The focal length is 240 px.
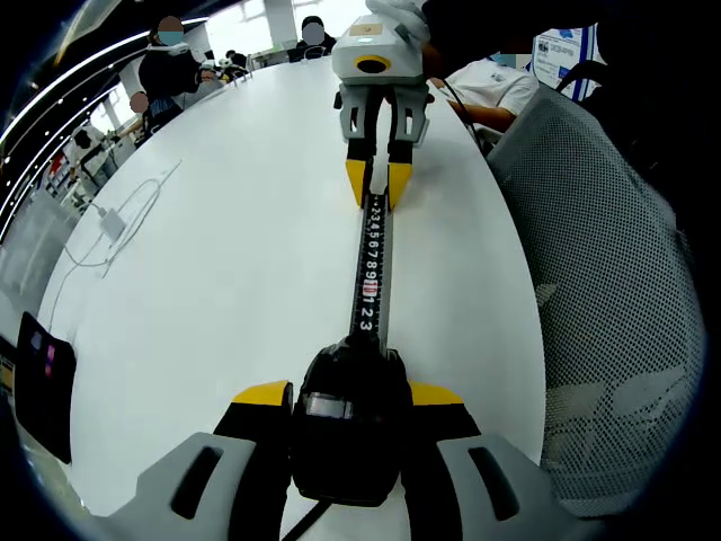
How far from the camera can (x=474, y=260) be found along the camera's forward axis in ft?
0.653

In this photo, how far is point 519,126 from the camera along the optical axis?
21.0 centimetres

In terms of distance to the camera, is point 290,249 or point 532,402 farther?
point 290,249

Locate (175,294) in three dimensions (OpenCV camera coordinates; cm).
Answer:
(-19.3, 2.1, 20.3)

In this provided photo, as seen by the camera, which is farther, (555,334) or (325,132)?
(325,132)

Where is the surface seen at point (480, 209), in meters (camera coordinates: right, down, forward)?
(0.140, -0.074, 0.233)

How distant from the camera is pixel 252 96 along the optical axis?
0.619 metres

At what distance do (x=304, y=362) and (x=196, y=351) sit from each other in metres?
0.104

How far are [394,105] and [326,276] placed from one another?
17.8cm

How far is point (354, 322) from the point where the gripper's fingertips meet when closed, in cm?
6.2

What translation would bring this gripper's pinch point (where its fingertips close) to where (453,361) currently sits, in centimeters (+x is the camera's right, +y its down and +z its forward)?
(6.8, 0.4, 4.1)

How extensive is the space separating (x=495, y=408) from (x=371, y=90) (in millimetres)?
298

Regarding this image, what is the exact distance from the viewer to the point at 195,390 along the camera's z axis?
15.1cm

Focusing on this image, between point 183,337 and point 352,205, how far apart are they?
0.218 m

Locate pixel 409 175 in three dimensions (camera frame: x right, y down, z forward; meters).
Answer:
(0.052, -0.095, 0.210)

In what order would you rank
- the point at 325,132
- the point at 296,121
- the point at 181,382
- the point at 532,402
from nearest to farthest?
the point at 532,402, the point at 181,382, the point at 325,132, the point at 296,121

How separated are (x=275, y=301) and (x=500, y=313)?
0.189m

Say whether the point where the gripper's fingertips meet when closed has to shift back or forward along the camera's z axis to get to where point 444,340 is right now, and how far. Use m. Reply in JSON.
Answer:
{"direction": "forward", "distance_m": 0.049}

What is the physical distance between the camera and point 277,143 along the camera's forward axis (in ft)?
1.136

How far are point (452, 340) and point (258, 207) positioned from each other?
0.245m

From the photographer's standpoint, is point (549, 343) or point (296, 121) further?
point (296, 121)

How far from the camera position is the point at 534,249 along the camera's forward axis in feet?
0.666

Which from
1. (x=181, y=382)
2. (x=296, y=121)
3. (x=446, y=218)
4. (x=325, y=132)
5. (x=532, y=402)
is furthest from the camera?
(x=296, y=121)

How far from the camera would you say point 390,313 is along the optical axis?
18.0 centimetres

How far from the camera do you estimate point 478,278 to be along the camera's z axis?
189mm

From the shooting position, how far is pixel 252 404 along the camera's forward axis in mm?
78

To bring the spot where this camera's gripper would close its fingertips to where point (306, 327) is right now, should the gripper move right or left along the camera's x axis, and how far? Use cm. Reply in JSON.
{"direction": "left", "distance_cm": 4.1}
